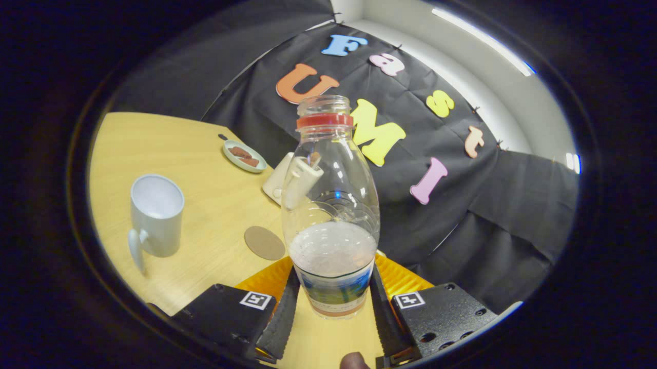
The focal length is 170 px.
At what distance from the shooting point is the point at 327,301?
0.330 feet

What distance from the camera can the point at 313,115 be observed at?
0.275 ft

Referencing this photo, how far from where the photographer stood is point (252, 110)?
779 mm

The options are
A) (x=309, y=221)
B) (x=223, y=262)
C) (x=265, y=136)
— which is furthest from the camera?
(x=265, y=136)

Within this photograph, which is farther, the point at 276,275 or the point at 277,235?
the point at 277,235

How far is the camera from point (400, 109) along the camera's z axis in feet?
2.685

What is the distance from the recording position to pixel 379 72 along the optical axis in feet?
2.558

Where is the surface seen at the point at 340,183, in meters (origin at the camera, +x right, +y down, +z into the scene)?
(0.004, -0.005, 0.085)

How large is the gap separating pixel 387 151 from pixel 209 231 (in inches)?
33.48

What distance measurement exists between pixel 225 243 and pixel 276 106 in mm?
839

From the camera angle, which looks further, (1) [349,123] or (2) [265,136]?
(2) [265,136]

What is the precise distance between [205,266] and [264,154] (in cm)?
73.7

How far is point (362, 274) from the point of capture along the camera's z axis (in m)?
0.096

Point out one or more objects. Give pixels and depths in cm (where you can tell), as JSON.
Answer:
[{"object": "bottle", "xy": [331, 205], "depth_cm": 8.5}, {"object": "table", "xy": [205, 205], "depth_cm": 30.6}, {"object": "cup", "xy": [155, 215]}, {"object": "coaster", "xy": [264, 243], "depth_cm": 34.7}]

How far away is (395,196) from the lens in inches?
33.50

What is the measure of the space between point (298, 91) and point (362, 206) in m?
0.978

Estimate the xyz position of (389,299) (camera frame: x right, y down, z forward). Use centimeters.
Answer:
(3.3, 7.2, 7.5)

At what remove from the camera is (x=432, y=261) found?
32.86 inches
